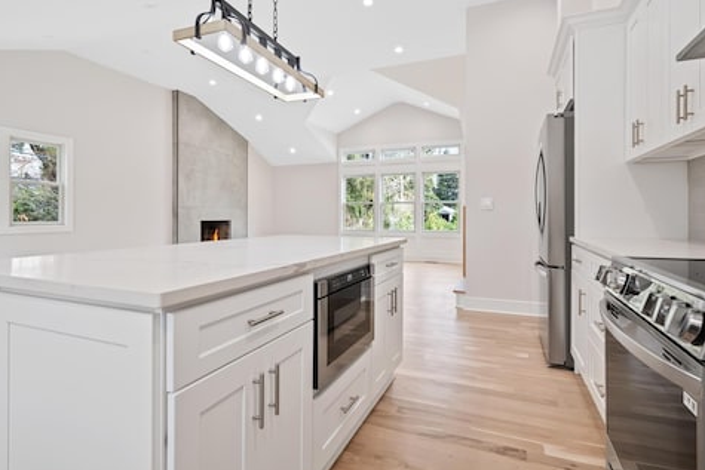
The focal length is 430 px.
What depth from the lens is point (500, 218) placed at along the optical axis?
4.58m

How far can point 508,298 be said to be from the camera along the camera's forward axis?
458cm

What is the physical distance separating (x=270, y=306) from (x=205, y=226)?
26.3 ft

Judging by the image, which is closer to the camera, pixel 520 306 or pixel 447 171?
pixel 520 306

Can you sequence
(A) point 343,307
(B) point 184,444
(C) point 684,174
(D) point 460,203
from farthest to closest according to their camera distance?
(D) point 460,203 > (C) point 684,174 > (A) point 343,307 > (B) point 184,444

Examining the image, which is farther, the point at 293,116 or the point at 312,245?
the point at 293,116

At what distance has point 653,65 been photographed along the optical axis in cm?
212

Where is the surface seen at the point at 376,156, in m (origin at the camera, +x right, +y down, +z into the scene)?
(0.57, -1.93, 10.33)

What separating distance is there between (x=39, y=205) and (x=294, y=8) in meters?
4.33

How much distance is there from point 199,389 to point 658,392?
111 cm

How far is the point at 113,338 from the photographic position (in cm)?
99

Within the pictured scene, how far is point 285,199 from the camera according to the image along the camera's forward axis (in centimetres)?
1135

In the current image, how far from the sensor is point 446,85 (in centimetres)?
731

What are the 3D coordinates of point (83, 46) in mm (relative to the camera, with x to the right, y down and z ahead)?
(-3550, -2498, 5509)

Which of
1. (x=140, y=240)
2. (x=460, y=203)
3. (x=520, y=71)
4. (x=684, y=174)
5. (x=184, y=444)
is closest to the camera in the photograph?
(x=184, y=444)

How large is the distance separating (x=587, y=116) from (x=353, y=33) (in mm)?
3812

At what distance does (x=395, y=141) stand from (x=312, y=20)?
5.18 metres

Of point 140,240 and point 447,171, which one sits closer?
point 140,240

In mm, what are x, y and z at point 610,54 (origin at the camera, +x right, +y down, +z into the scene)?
(1596, -1125, 2602)

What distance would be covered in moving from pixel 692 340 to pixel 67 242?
23.2 ft

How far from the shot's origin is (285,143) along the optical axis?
9.82m

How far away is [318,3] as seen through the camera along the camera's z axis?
4.70 m

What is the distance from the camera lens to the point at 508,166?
4.54 meters
